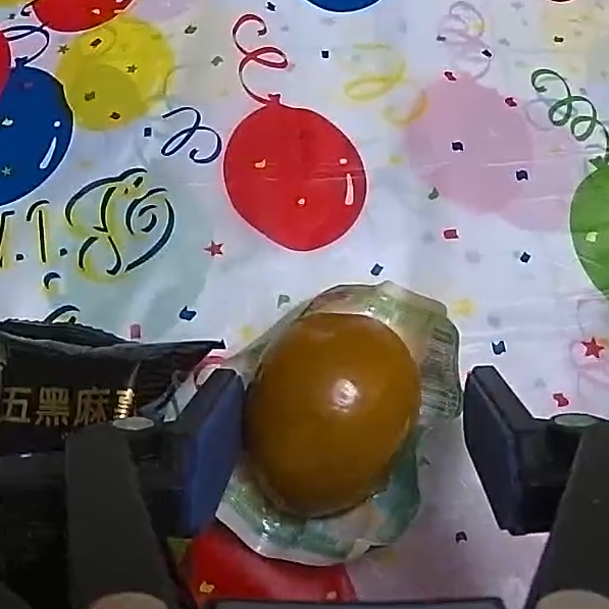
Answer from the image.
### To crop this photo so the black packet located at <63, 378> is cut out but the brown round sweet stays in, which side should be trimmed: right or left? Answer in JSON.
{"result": "left"}

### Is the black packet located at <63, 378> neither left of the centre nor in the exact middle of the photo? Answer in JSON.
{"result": "no"}

